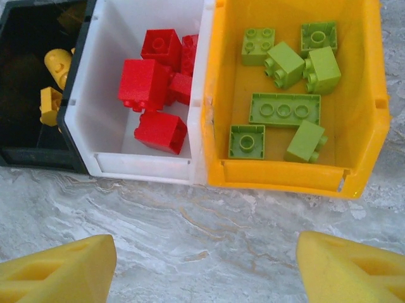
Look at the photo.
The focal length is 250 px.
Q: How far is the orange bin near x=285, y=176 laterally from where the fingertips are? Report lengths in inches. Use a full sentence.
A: For the fingers to line up with the orange bin near x=285, y=176, the hand should shift 2.5 in right.
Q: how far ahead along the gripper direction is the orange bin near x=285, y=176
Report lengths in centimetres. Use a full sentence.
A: The forward offset of the orange bin near x=285, y=176 from the gripper's fingertips along the tool axis is 9.8 cm.
